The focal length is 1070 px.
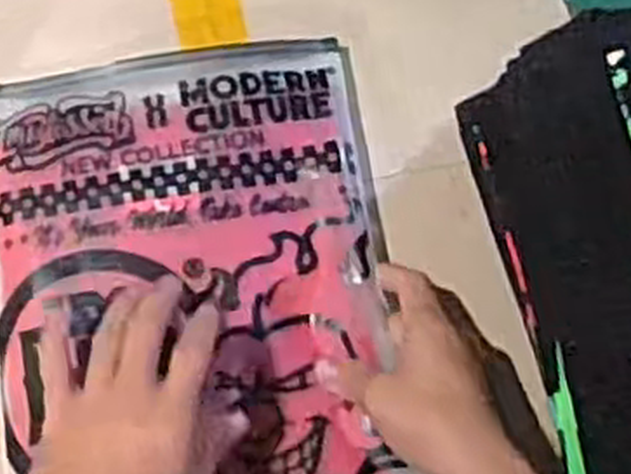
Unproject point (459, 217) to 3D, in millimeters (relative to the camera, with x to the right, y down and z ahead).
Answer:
(92, -13, 704)

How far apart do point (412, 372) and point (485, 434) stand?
0.167 ft

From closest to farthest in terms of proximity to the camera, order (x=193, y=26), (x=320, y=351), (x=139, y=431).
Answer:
(x=139, y=431)
(x=320, y=351)
(x=193, y=26)

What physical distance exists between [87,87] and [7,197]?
0.089 m

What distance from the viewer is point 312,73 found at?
2.290 feet

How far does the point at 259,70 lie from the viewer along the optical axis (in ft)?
2.278

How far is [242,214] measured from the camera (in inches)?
26.18

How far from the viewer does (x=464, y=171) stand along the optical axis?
2.327ft

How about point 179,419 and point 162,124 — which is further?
point 162,124

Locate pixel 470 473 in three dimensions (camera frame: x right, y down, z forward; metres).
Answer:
(0.078, 0.120, 0.568)

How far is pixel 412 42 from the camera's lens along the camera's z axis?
0.761 m

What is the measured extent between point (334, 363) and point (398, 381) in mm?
62

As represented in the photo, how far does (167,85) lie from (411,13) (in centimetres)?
19.1

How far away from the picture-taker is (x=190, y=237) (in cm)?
65.7

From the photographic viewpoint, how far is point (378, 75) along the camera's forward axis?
74.5 cm

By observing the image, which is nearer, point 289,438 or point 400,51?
point 289,438

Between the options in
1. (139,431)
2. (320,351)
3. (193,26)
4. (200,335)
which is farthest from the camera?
(193,26)

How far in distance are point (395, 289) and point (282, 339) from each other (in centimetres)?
7.4

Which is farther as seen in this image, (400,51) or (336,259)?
(400,51)

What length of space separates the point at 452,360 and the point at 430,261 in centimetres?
11.5

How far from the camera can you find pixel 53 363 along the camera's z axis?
577 mm

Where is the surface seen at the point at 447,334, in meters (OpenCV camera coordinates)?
(0.072, 0.053, 0.607)

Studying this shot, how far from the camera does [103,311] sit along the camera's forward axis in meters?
0.595
